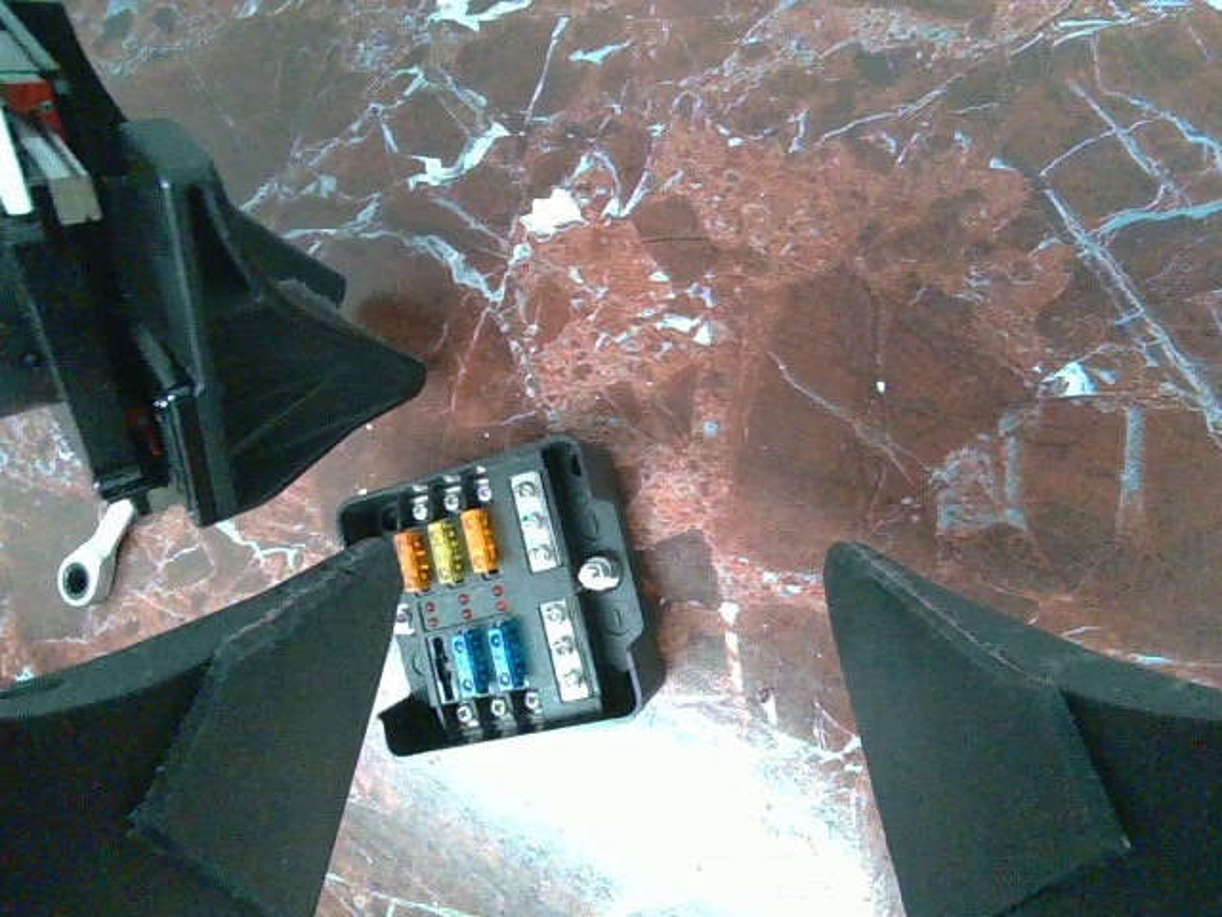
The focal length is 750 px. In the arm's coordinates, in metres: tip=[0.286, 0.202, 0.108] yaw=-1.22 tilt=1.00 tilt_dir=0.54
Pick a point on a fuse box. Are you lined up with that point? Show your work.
Fuse box: pixel (524, 621)
Where the gripper would land if lowered straight down: (686, 547)
Offset right in the image ≈ -0.047 m
Offset up in the image ≈ -0.022 m
Image right, in the arm's axes = (cos(yaw), sin(yaw)) = (cos(-1.22), sin(-1.22)) = (0.344, -0.939)
Image up, in the arm's axes = (-sin(yaw), cos(yaw)) = (0.939, 0.344)
Move = offset right × image right + offset up × image up = -0.047 × (0.344, -0.939) + (-0.022) × (0.939, 0.344) = (-0.037, 0.037) m
New position = tip + move = (0.286, 0.202) + (-0.037, 0.037) = (0.249, 0.239) m
Length of the move = √((-0.037)² + 0.037²) = 0.052 m
Lined up (within 0.02 m)? 0.052 ≥ 0.02, so no
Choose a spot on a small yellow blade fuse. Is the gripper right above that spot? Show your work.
Small yellow blade fuse: pixel (409, 543)
Where the gripper would land if lowered straight down: (686, 547)
Offset right in the image ≈ -0.083 m
Offset up in the image ≈ 0.002 m
Image right, in the arm's axes = (cos(yaw), sin(yaw)) = (cos(-1.22), sin(-1.22)) = (0.344, -0.939)
Image up, in the arm's axes = (-sin(yaw), cos(yaw)) = (0.939, 0.344)
Move = offset right × image right + offset up × image up = -0.083 × (0.344, -0.939) + 0.002 × (0.939, 0.344) = (-0.027, 0.079) m
New position = tip + move = (0.286, 0.202) + (-0.027, 0.079) = (0.259, 0.281) m
Length of the move = √((-0.027)² + 0.079²) = 0.083 m
Lined up (within 0.02 m)? 0.083 ≥ 0.02, so no
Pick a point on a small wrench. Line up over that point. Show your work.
Small wrench: pixel (86, 572)
Where the gripper would land if lowered straight down: (686, 547)
Offset right in the image ≈ -0.258 m
Offset up in the image ≈ -0.011 m
Image right, in the arm's axes = (cos(yaw), sin(yaw)) = (cos(-1.22), sin(-1.22)) = (0.344, -0.939)
Image up, in the arm's axes = (-sin(yaw), cos(yaw)) = (0.939, 0.344)
Move = offset right × image right + offset up × image up = -0.258 × (0.344, -0.939) + (-0.011) × (0.939, 0.344) = (-0.099, 0.238) m
New position = tip + move = (0.286, 0.202) + (-0.099, 0.238) = (0.187, 0.440) m
Length of the move = √((-0.099)² + 0.238²) = 0.258 m
Lined up already (within 0.02 m)? 0.258 ≥ 0.02, so no
